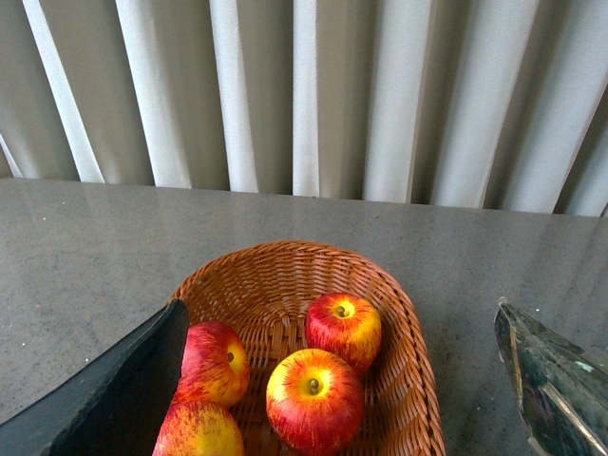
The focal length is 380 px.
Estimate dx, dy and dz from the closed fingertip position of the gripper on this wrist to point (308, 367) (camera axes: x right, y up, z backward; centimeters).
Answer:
(-0.5, -7.8, -18.0)

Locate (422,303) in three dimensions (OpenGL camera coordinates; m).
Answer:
(0.144, -0.085, -0.457)

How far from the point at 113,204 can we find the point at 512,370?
707 mm

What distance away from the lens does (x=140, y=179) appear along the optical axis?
29.72 inches

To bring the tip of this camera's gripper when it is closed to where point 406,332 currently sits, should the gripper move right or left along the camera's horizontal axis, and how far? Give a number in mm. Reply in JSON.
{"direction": "right", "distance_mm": 78}

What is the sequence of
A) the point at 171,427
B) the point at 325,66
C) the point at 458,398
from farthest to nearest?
the point at 325,66 → the point at 458,398 → the point at 171,427

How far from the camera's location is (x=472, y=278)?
499 millimetres

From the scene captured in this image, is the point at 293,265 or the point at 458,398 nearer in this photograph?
the point at 458,398

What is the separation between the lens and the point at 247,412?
1.028 ft

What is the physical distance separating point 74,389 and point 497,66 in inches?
24.75

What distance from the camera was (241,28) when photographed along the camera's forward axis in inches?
20.99

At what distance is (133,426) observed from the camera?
0.07 m

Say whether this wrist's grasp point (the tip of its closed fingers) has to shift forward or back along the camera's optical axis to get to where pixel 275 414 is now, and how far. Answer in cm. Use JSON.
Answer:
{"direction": "forward", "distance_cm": 16.4}

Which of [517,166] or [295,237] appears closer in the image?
[295,237]

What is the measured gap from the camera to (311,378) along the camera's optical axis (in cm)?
27.6

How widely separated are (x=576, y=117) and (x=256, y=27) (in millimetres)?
494

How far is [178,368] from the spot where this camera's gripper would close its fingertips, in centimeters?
4.2

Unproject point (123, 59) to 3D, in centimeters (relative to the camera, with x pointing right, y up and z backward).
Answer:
(-30.2, 29.3, -63.4)

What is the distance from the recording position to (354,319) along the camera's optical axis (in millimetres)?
327

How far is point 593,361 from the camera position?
0.244 ft

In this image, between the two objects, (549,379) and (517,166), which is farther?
(517,166)

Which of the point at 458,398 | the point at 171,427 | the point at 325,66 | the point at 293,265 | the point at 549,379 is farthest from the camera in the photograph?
the point at 325,66

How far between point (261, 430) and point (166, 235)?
0.37m

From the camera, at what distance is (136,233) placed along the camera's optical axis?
1.943ft

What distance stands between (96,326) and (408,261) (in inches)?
15.74

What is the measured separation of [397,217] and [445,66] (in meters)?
0.24

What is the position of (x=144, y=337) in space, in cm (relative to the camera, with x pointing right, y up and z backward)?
(-3.4, -2.2, -8.1)
